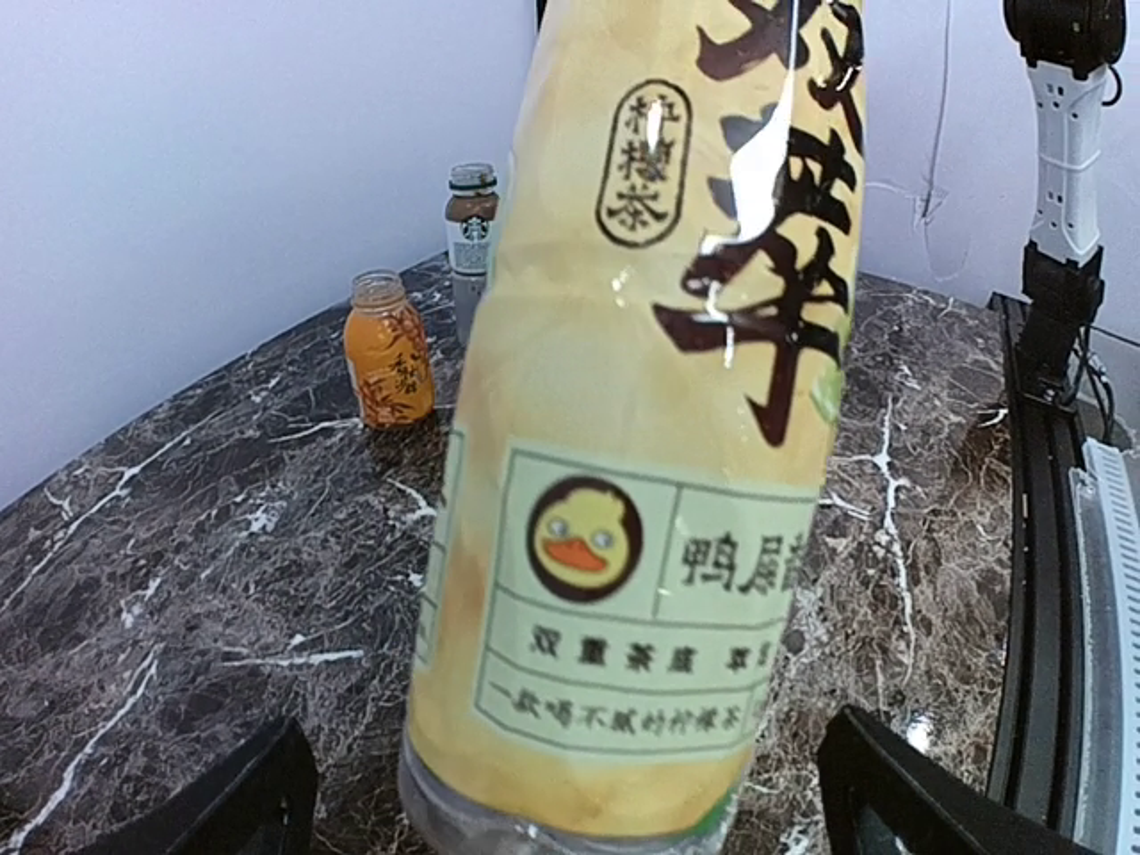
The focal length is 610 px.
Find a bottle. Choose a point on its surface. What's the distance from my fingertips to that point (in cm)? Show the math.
Where the fingertips would meet: pixel (569, 753), depth ≈ 9.2 cm
Bottle: pixel (385, 346), depth ≈ 42.1 cm
Ahead = object depth - fingertip depth = 42.1 - 9.2 = 32.9 cm
Right of the fingertips ≈ -12.3 cm
Down from the fingertips ≈ -11.3 cm
Distance = √(ahead² + right² + down²) = √(32.9² + (-12.3)² + (-11.3)²) = 36.9 cm
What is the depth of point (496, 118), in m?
0.849
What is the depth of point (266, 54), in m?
0.513
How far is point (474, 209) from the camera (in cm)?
48.4
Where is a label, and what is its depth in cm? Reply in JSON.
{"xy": [469, 239], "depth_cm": 49.7}
